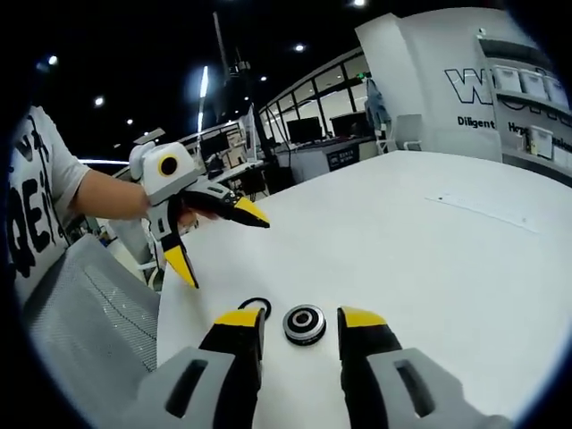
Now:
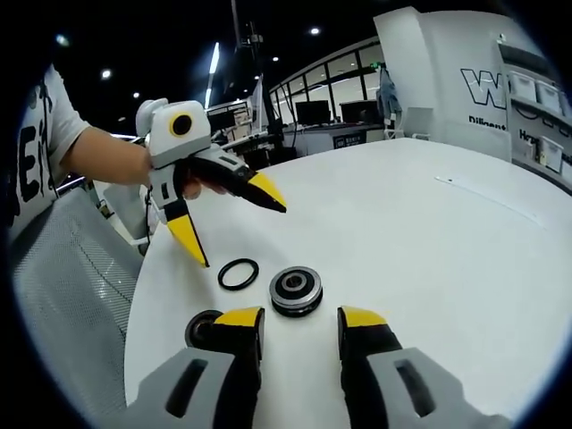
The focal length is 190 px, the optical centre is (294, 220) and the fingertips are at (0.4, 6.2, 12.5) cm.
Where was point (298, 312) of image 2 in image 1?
[306, 342]
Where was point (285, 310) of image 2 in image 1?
[296, 341]
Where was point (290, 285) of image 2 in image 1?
[299, 321]
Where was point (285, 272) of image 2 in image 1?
[295, 310]
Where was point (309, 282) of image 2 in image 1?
[315, 318]
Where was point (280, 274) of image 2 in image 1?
[290, 312]
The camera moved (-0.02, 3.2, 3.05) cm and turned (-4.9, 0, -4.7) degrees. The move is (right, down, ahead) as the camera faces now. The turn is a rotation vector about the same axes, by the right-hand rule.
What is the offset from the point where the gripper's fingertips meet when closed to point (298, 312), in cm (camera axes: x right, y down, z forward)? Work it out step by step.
Match in image 1: (306, 342)
Lens distortion: too large to triangulate
Depth by eye ≈ 13.2 cm
Right of the camera ≈ 0.3 cm
Down from the camera ≈ 7.0 cm
From the fingertips = (right, down, depth) − fingertips = (0.3, 7.0, 13.2) − (0.4, 6.2, 12.5) = (-0.1, 0.8, 0.7) cm
Between the fingers? maybe
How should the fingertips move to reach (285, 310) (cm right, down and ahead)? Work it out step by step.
Match in image 1: (296, 341)
Lens distortion: too large to triangulate
Depth by eye ≈ 13.3 cm
Right of the camera ≈ -0.7 cm
Down from the camera ≈ 6.8 cm
From the fingertips = (right, down, depth) − fingertips = (-0.7, 6.8, 13.3) − (0.4, 6.2, 12.5) = (-1.1, 0.6, 0.8) cm
Between the fingers? maybe
